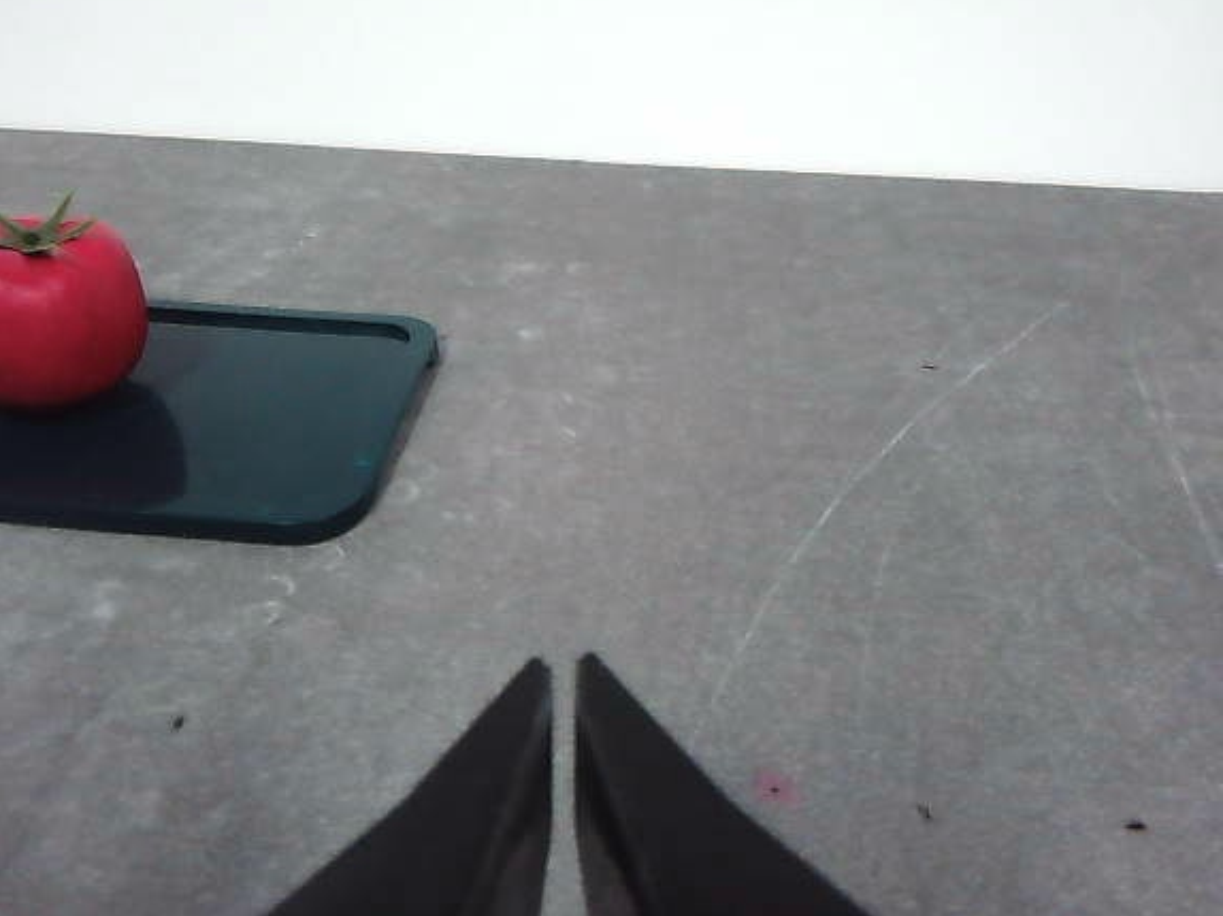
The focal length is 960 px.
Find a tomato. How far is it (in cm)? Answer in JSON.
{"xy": [26, 305], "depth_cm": 34.4}
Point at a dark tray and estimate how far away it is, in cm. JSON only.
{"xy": [258, 422], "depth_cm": 37.9}
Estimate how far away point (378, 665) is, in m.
0.28
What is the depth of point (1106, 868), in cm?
23.2
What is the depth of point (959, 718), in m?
0.27
